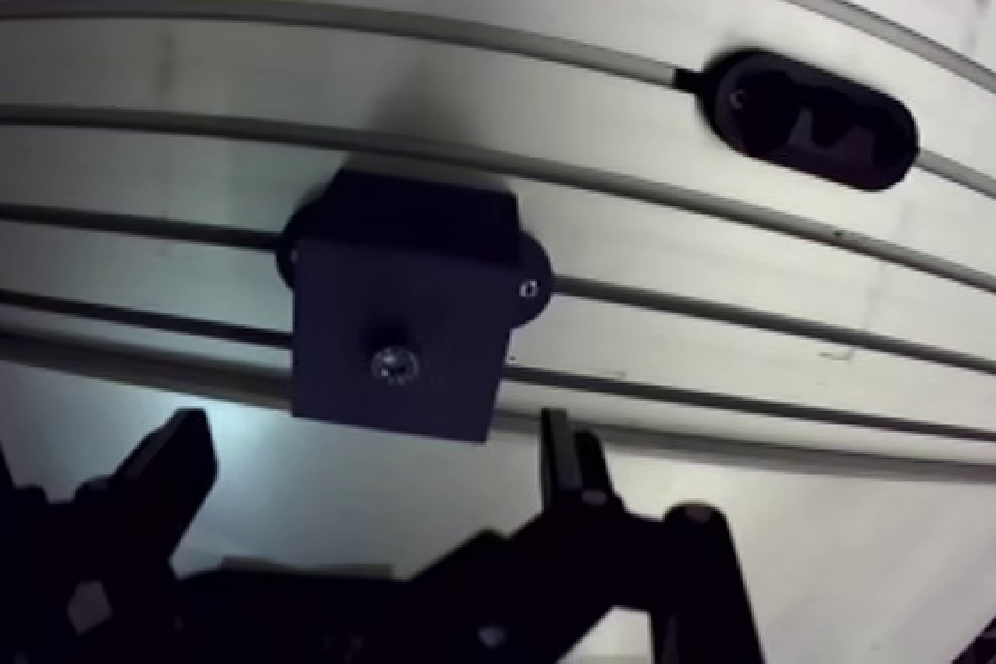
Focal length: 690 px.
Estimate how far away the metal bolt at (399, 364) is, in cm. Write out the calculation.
True size: about 1.6 cm
Opposite edges: (370, 364), (418, 364)
Size in the image = 418 - 370 = 48 px
Depth = focal length * true size / size in the image = 690 * 1.6 / 48 = 23.0 cm
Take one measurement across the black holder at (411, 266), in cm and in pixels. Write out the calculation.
True size: about 9.6 cm
Opposite edges: (392, 429), (427, 182)
Size in the image = sqrt((427 - 392)^2 + (429 - 182)^2) = 249 px
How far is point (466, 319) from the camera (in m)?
0.23
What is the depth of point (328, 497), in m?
0.35
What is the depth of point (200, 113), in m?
0.25
